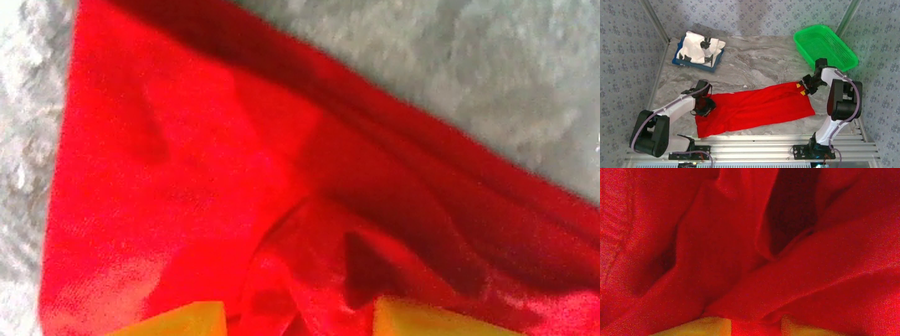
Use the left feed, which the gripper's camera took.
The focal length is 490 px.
Tell me the horizontal and vertical moves to align the end effector with the red t-shirt near (181, 175).
A: right 23 mm, down 24 mm
B: right 23 mm, up 24 mm
C: left 23 mm, up 24 mm
D: left 23 mm, down 24 mm
Answer: C
How far ahead of the fingertips is the red t-shirt near (181, 175), measured along the gripper's pointing direction? (in mm)
Answer: 15 mm
